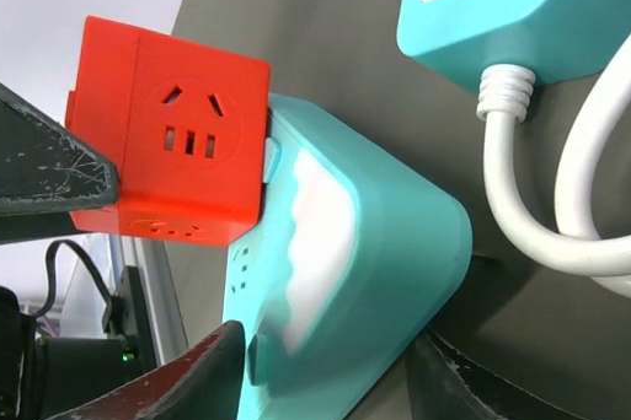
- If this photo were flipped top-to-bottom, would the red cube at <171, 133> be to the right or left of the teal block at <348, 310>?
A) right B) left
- B) left
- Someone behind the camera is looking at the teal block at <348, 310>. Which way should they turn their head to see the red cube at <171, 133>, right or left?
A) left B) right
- A) left
